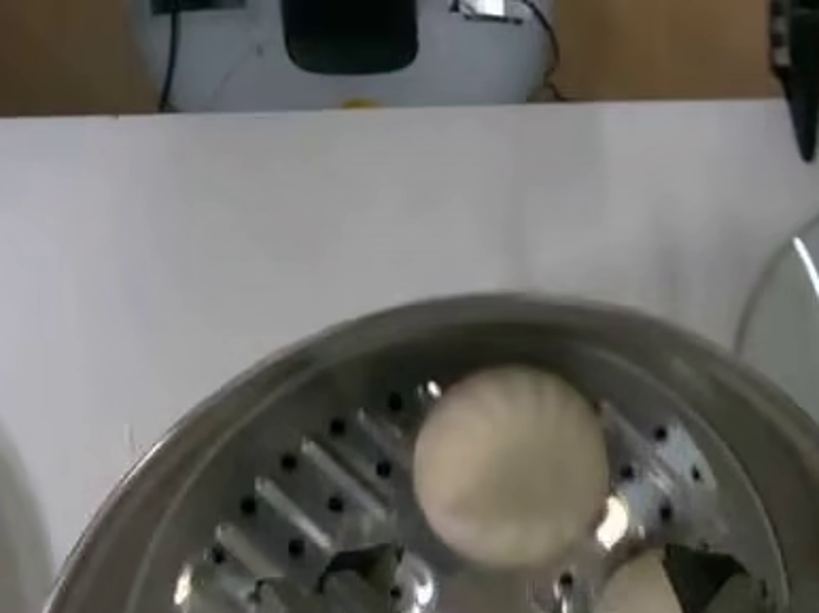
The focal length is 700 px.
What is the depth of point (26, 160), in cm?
38.4
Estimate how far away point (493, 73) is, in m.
0.934
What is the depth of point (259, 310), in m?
0.408
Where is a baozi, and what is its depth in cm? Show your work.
Position in the image: (512, 469)
Edge pixels: (511, 365), (511, 569)
Span in pixels = 569 − 365 = 204 px
True span ≈ 7.6 cm
Distance = focal length × true span / span in pixels = 700 × 7.6 / 204 = 26.1 cm
